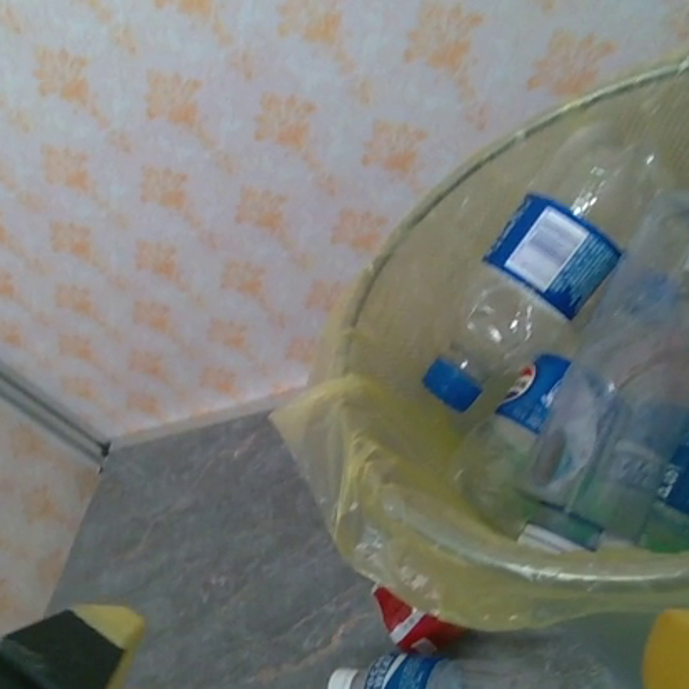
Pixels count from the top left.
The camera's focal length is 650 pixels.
[request] From the camera, how far is the bin seen at x=352, y=437 in centimetres? A rough figure will do. Return JSON.
[reply] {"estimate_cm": 28}
[request] need to line the fingers up with the bin seen at x=352, y=437, which way, left or right? Return JSON.
[reply] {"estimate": "right"}
